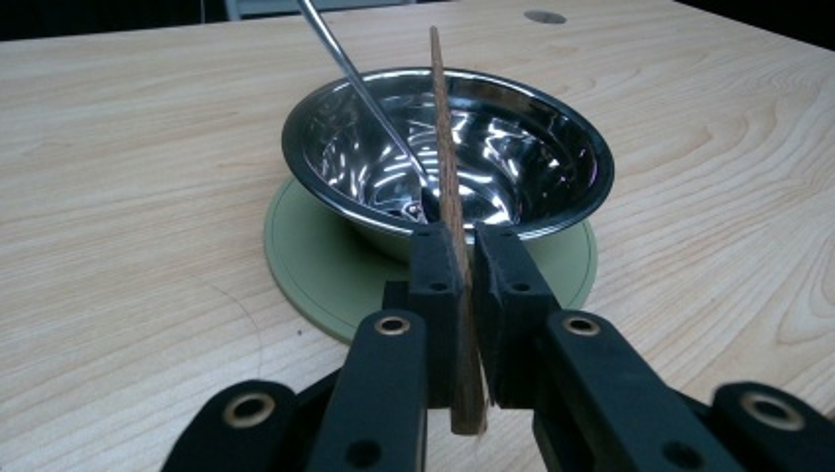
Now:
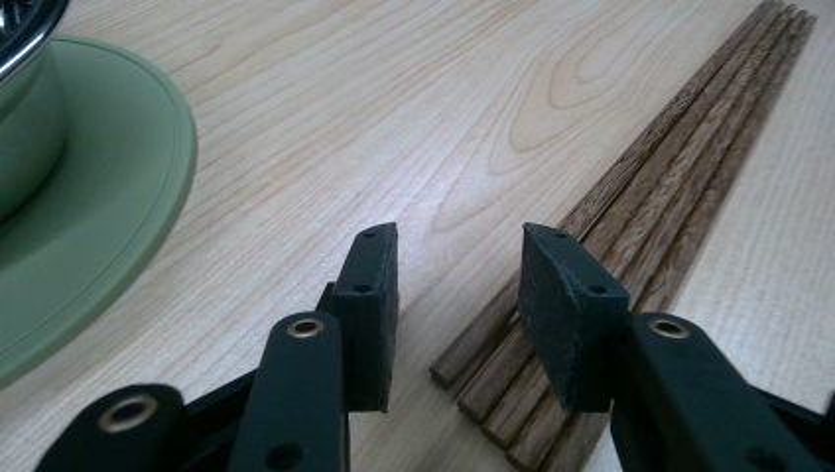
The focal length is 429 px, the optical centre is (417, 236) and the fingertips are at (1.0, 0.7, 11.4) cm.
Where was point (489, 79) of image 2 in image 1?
[792, 244]
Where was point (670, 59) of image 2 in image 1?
out of view
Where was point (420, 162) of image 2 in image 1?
[754, 290]
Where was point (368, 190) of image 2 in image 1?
[720, 299]
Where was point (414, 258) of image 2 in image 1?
[766, 359]
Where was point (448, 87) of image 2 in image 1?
[760, 242]
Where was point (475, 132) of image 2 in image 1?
[793, 280]
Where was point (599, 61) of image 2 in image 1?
out of view
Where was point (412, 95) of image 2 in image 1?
[734, 241]
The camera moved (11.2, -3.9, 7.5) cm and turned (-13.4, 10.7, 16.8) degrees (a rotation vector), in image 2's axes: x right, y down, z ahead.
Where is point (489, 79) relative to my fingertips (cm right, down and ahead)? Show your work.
Same point in image 1: (792, 244)
Lens distortion: small
Corrected for the turn = (792, 244) rotated by (13.4, -10.7, -16.8) degrees = (658, 59)
Parallax in x = 658 − 489 = 169 px
Pixels from centre = 658 − 417 = 241 px
Depth = (focal length × move right − pixels from centre × move ahead) / parallax = (429 × 11.2 − 241 × 7.5) / 169 = (4804.8 − 1807.5) / 169 = 2997.3 / 169 = 17.7 cm
Right of the camera = (x − centre x) × depth / focal length = (489 − 417) × 17.7 / 429 = 3.0 cm
Down from the camera = (y − centre y) × depth / focal length = (79 − 236) × 17.7 / 429 = -6.5 cm
Offset = (right, down, depth) − fingertips = (3.0, -6.5, 17.7) − (1.0, 0.7, 11.4) = (2.0, -7.2, 6.3) cm
Would closing now pinch that exact spot? no
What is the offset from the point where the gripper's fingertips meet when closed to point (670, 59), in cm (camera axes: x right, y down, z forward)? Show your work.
Same point in image 1: out of view, so can't triangulate
Estimated depth ≈ 18.4 cm
Right of the camera ≈ 11.0 cm
Down from the camera ≈ -7.7 cm
Offset = (right, down, depth) − fingertips = (11.0, -7.7, 18.4) − (1.0, 0.7, 11.4) = (10.0, -8.4, 7.0) cm
Would closing now pinch that exact spot? no
